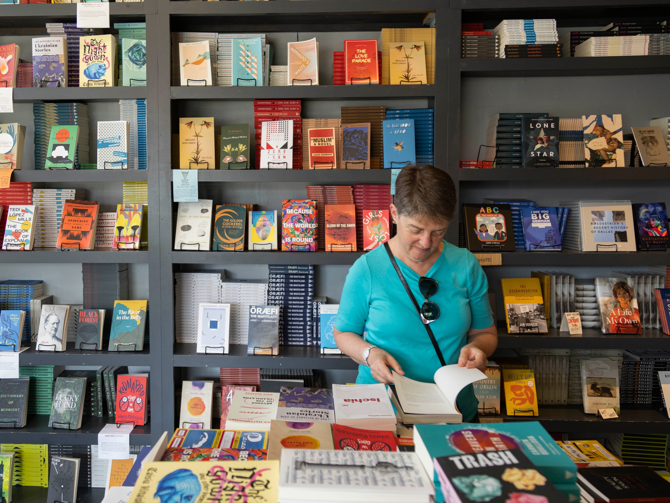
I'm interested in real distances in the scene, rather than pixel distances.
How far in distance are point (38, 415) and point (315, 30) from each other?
300 centimetres

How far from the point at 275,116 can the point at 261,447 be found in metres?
2.16

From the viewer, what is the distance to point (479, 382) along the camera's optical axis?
9.03 feet

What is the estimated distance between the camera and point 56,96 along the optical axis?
2.80 metres

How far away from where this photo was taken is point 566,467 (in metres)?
0.95

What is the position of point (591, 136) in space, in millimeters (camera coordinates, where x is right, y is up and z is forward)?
(1462, 651, 2761)

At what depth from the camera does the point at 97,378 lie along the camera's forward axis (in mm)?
2975

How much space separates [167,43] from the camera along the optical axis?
273 cm

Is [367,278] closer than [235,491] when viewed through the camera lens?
No

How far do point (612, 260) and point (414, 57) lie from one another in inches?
62.4

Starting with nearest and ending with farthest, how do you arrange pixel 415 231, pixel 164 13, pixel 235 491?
1. pixel 235 491
2. pixel 415 231
3. pixel 164 13

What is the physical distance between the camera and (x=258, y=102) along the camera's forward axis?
2.91 meters

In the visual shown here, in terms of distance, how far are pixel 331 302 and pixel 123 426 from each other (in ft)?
4.74

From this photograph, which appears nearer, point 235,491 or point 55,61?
point 235,491

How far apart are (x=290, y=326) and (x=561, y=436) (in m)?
1.75

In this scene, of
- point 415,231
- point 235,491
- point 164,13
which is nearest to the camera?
point 235,491

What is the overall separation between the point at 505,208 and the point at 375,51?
1.18m

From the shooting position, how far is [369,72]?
9.24ft

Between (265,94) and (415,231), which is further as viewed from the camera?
(265,94)

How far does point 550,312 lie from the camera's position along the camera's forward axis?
113 inches

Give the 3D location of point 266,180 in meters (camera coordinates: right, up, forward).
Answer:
(-0.39, 0.40, 2.75)

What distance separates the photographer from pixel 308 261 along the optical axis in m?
2.78

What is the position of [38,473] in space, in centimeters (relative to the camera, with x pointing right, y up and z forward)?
(-187, -140, 308)
